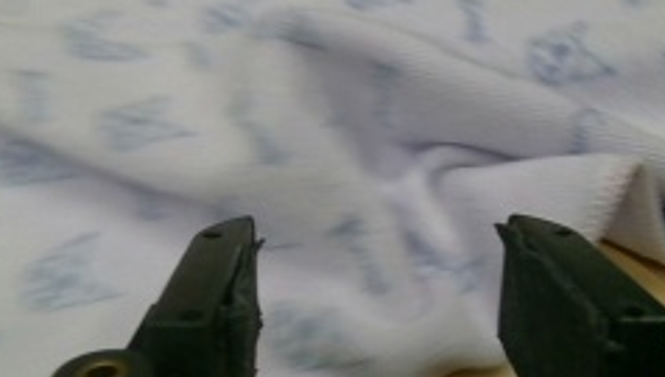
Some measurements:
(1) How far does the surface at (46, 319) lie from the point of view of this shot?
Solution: around 18.5 cm
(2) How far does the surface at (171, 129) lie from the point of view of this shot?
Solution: around 22.1 cm
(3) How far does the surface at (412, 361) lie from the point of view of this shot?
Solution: around 18.2 cm
